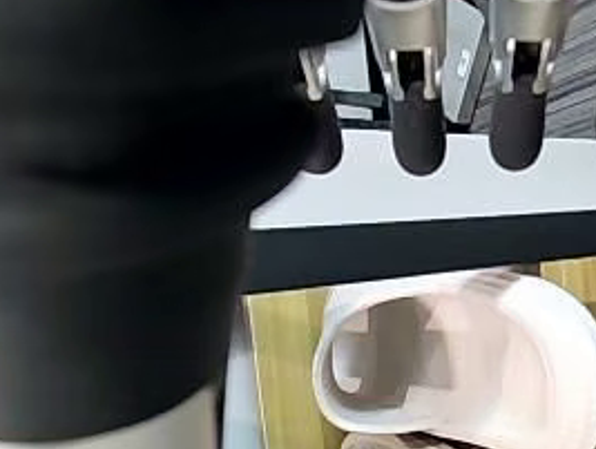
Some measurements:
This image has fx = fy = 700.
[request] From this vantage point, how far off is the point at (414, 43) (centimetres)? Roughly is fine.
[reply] 14 centimetres
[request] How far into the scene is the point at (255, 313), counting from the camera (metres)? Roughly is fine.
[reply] 0.50 metres
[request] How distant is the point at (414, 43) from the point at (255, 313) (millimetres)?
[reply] 378 millimetres
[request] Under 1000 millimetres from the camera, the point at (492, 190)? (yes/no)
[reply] Yes
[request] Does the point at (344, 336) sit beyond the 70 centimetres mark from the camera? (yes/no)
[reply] No
